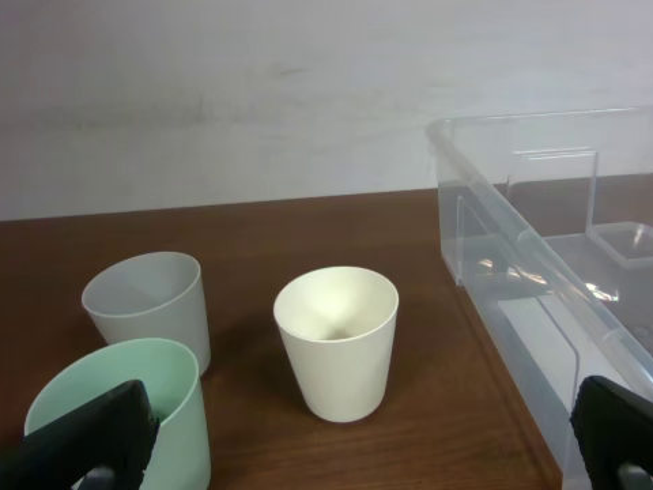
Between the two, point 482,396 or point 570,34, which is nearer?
point 482,396

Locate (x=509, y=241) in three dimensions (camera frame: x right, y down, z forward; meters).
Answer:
(0.104, -0.002, 0.243)

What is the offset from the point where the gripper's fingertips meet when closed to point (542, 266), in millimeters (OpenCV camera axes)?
(96, -24, 110)

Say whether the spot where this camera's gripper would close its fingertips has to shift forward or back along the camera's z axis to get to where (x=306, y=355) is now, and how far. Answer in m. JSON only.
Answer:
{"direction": "forward", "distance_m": 0.163}

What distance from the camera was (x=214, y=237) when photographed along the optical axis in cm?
55.1

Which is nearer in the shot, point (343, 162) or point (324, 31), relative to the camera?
point (324, 31)

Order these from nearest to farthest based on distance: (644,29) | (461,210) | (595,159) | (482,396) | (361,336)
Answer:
1. (361,336)
2. (482,396)
3. (461,210)
4. (595,159)
5. (644,29)

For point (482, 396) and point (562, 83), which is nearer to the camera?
point (482, 396)

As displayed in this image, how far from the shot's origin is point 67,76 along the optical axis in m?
0.560

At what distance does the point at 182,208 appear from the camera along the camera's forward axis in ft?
2.079

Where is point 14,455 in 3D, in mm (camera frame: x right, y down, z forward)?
(-45, 30, 67)

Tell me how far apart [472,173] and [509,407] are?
0.163 meters

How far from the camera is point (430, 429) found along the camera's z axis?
0.932ft

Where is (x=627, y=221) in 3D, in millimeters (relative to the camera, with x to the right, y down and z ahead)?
(323, -26, 442)

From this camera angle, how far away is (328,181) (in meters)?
0.623

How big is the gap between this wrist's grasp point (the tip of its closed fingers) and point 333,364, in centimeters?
16.4

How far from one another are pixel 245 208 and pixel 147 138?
0.499ft

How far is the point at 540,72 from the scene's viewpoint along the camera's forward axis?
55.2cm

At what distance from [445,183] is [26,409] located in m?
0.370

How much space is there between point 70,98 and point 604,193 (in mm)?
634

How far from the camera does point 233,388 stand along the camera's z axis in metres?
0.335

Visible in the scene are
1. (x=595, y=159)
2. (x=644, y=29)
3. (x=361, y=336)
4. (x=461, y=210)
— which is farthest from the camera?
(x=644, y=29)

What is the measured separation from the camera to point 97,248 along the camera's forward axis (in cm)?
55.1

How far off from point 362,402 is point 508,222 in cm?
14.6

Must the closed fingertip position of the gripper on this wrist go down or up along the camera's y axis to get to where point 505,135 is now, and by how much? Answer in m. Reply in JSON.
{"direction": "up", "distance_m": 0.143}

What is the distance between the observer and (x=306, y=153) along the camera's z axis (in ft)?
1.982

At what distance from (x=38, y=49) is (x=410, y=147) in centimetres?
46.3
